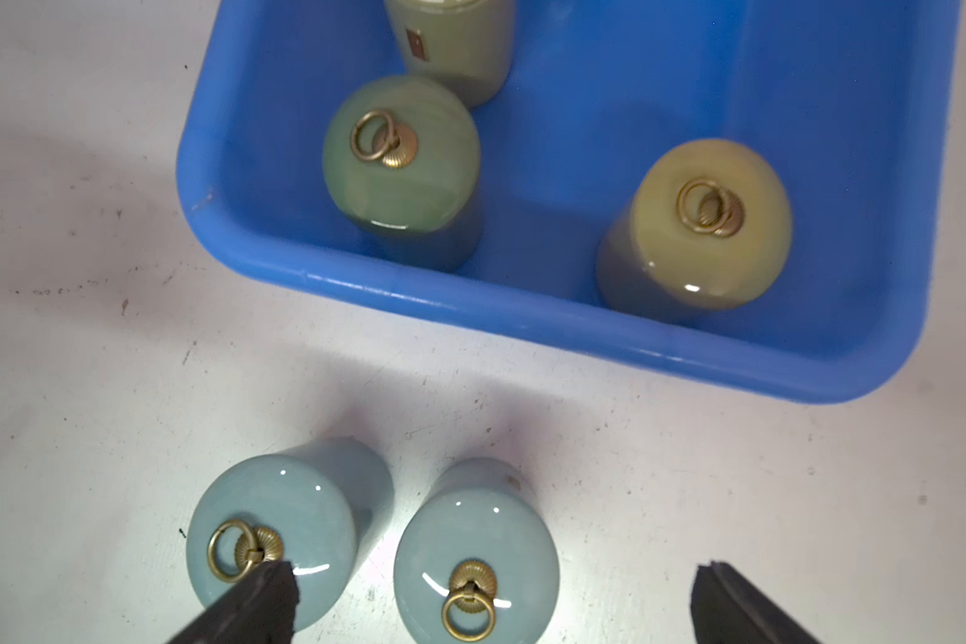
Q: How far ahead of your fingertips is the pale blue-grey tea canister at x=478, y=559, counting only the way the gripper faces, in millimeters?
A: 67mm
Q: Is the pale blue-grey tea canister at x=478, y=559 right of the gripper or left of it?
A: Left
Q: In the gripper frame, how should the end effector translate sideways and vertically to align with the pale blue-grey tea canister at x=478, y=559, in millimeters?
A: 12mm to the left, then 76mm down
